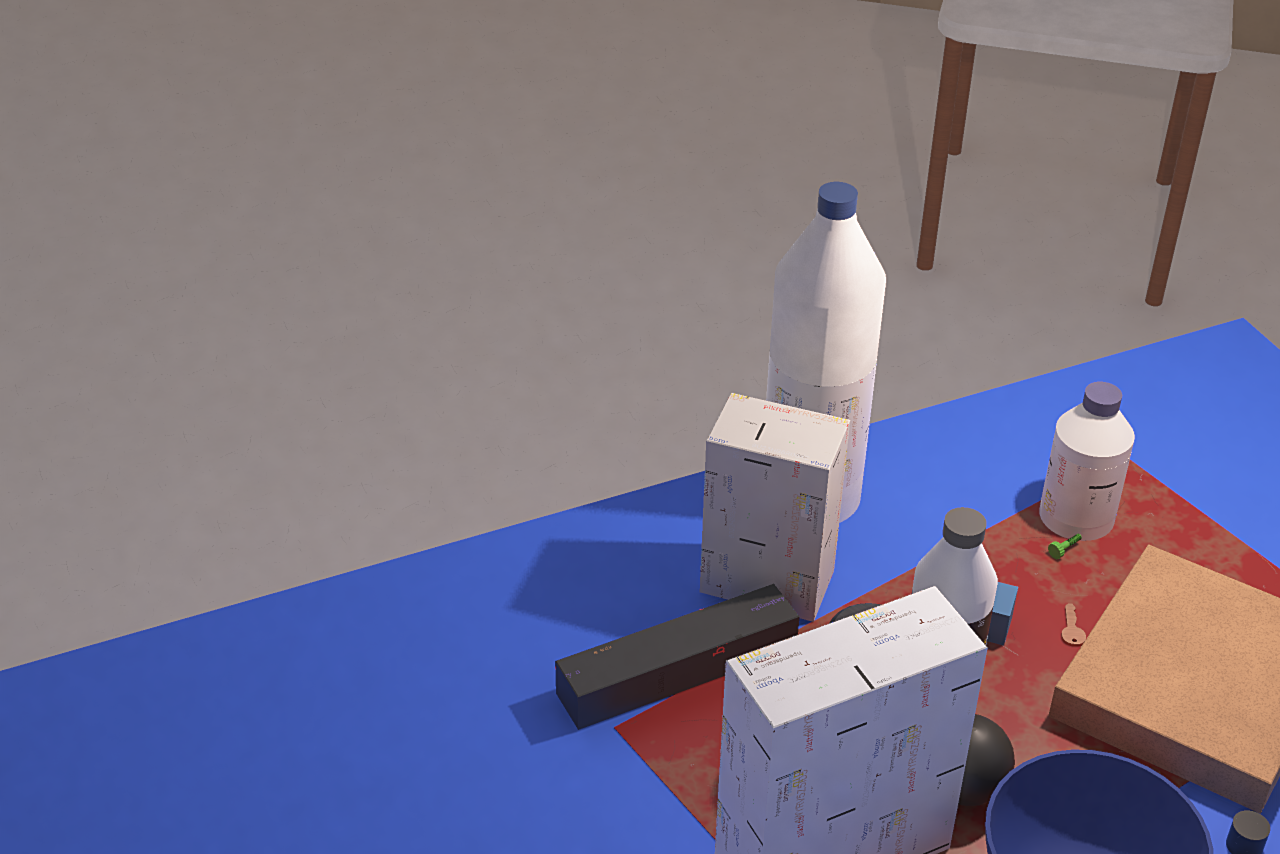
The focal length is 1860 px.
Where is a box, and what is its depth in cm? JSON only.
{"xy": [670, 655], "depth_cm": 142.4}
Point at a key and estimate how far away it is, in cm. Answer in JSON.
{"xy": [1072, 629], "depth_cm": 149.8}
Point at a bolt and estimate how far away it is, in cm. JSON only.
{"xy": [1059, 548], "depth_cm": 155.6}
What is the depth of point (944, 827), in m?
1.313
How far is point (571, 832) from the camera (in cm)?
134.4
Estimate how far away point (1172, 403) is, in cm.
172.7
